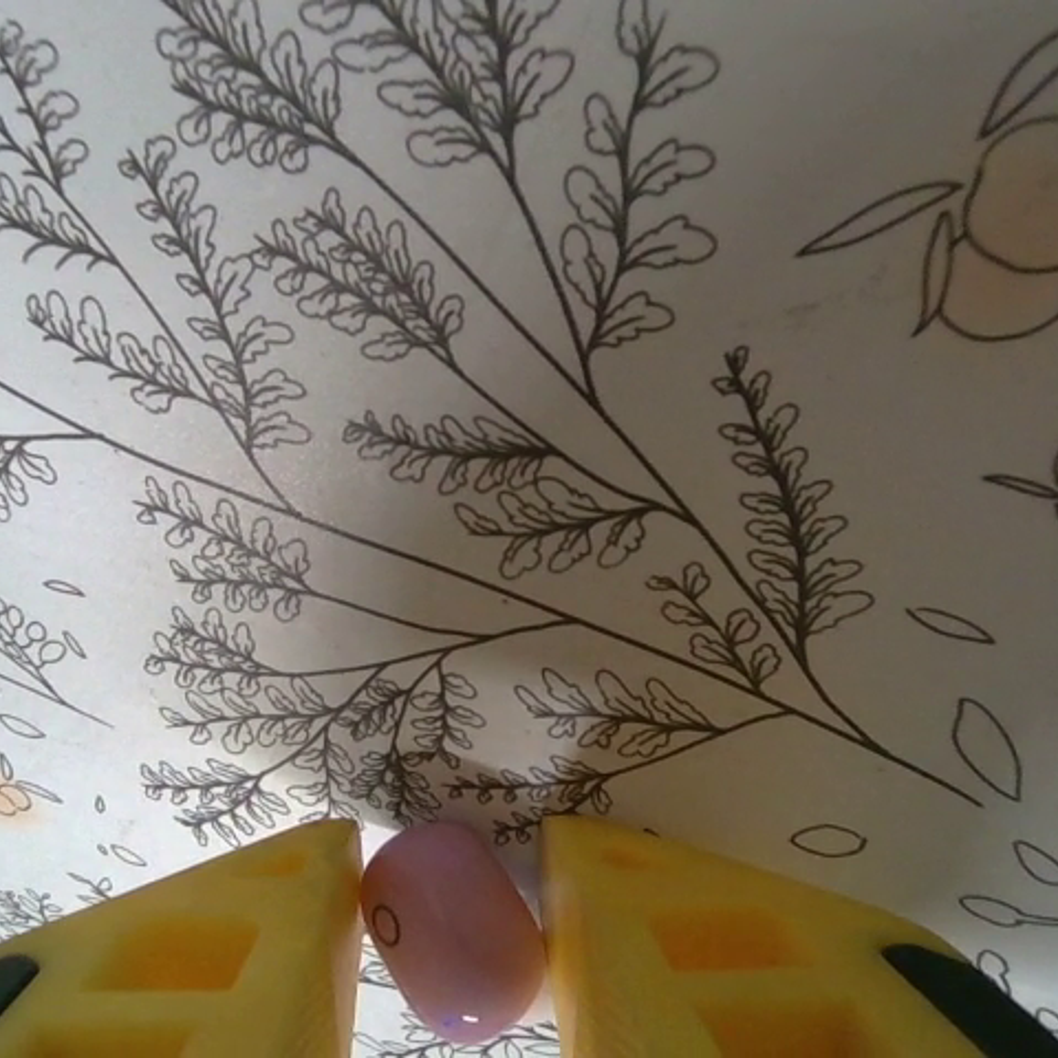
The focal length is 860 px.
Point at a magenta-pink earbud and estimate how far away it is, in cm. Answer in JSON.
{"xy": [455, 937], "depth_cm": 8.6}
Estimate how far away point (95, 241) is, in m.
0.072
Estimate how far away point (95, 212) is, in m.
0.071
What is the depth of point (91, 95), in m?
0.066
